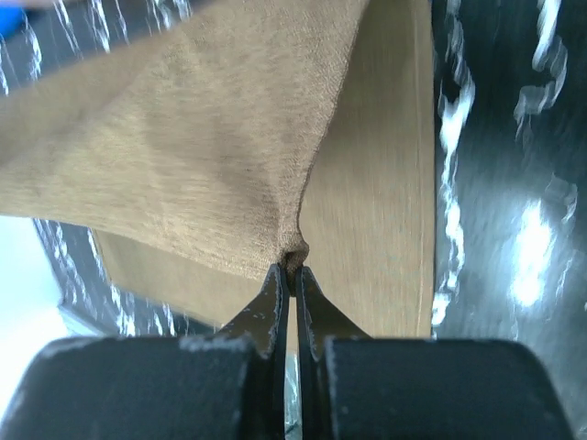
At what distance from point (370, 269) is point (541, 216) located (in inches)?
4.45

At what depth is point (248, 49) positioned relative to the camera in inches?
9.05

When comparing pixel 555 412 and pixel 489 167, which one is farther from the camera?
pixel 489 167

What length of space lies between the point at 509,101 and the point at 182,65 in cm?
21.5

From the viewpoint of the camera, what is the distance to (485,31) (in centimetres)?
17.1

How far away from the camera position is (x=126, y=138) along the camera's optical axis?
284 millimetres

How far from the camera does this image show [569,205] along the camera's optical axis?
0.584 feet

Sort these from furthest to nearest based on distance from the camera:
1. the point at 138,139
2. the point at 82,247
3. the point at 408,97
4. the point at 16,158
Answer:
the point at 82,247 > the point at 16,158 > the point at 138,139 > the point at 408,97

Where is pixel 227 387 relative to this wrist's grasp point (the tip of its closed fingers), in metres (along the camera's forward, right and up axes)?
(-0.112, -0.006, 0.002)

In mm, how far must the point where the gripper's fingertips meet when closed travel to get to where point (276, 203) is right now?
66

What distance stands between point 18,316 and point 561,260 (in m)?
0.91

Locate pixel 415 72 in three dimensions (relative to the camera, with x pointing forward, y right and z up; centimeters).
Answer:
(19.6, 6.5, 8.3)

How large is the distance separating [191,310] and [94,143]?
0.732 ft

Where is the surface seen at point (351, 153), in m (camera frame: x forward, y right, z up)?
(0.236, 0.036, 0.046)

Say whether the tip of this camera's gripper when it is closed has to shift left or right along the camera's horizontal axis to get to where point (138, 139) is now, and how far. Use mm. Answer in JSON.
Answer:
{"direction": "left", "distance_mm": 120}

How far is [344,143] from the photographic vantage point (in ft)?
0.78

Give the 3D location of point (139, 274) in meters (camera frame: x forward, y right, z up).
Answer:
(0.483, -0.212, -0.068)

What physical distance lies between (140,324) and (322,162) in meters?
0.43

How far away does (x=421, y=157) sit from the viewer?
211mm

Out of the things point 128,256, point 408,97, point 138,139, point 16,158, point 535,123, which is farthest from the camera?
point 128,256

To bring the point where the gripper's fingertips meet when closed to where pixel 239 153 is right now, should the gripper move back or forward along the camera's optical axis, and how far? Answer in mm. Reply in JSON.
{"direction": "forward", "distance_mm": 79}

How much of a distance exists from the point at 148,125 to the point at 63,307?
2.164 ft

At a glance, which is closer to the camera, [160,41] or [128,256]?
[160,41]

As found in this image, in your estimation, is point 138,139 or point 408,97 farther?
point 138,139

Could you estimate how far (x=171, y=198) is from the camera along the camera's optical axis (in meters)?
0.25

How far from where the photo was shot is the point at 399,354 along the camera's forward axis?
3.2cm

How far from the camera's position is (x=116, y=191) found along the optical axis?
290 mm
